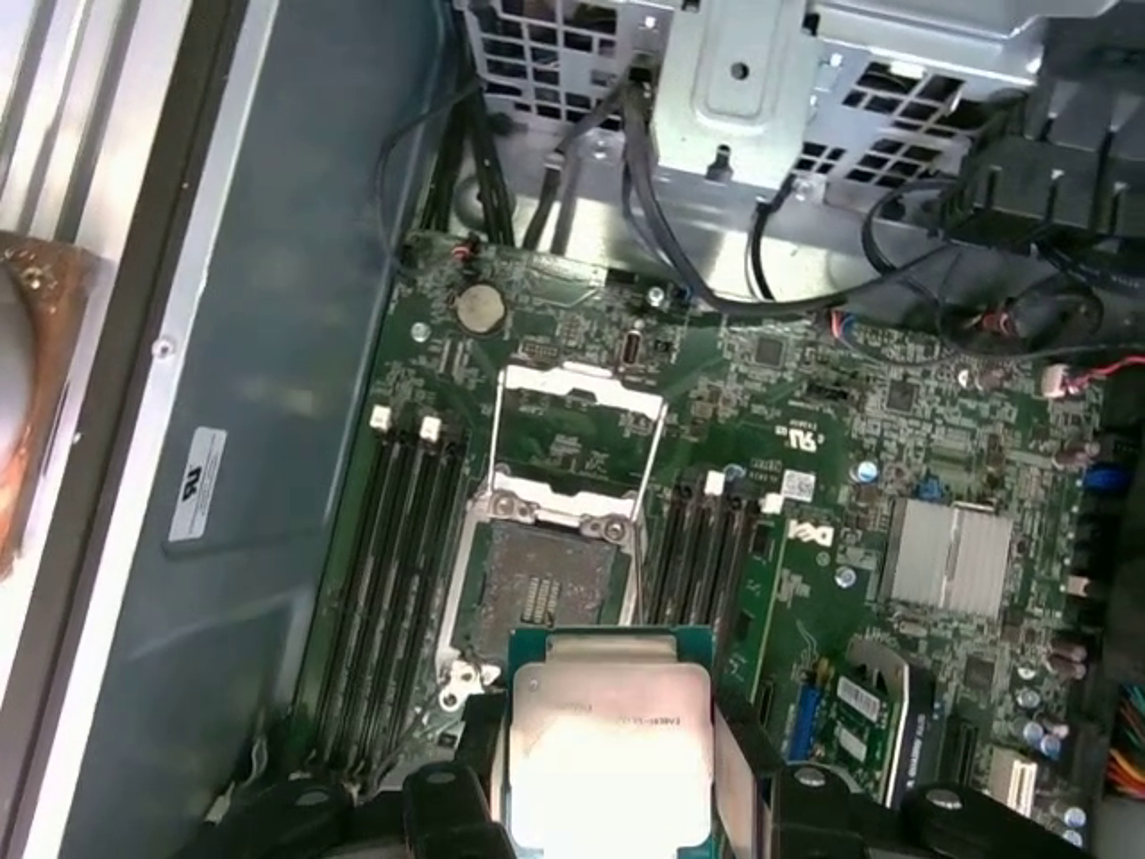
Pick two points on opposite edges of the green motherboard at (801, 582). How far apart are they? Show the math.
True size ≈ 29.9 cm
Edges: (343, 496), (1055, 631)
Size in the image = sqrt((1055 - 343)^2 + (631 - 496)^2) = 725 px
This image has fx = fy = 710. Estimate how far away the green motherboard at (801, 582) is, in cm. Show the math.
Depth = focal length * true size / size in the image = 710 * 29.9 / 725 = 29.3 cm
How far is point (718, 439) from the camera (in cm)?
29.7
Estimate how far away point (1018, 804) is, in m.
0.274
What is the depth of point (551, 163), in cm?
31.9
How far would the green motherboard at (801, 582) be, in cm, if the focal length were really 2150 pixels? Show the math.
Depth = focal length * true size / size in the image = 2150 * 29.9 / 725 = 88.7 cm
